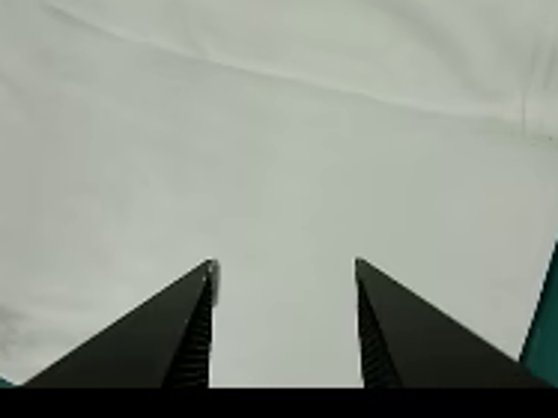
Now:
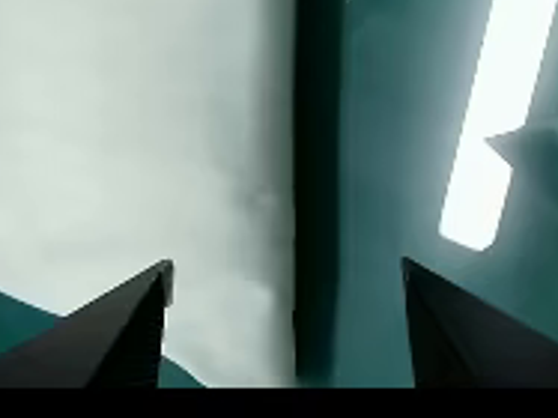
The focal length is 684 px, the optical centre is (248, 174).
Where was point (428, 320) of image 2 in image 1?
on the gripper
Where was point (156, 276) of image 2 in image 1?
on the gripper
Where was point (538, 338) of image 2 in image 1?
on the gripper
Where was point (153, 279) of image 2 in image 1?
on the gripper
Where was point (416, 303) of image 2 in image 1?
on the gripper
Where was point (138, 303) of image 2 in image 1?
on the gripper
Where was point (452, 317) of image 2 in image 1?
on the gripper
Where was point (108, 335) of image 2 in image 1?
on the gripper
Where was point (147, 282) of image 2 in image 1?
on the gripper
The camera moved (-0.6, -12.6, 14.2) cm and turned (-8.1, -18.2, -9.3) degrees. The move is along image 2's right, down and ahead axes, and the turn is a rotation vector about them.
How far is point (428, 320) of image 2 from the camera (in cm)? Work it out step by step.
Match in image 1: it moves with the camera, so can't triangulate
Depth by eye ≈ 14.1 cm
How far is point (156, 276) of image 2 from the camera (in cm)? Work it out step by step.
Match in image 1: it moves with the camera, so can't triangulate
Depth by eye ≈ 15.7 cm
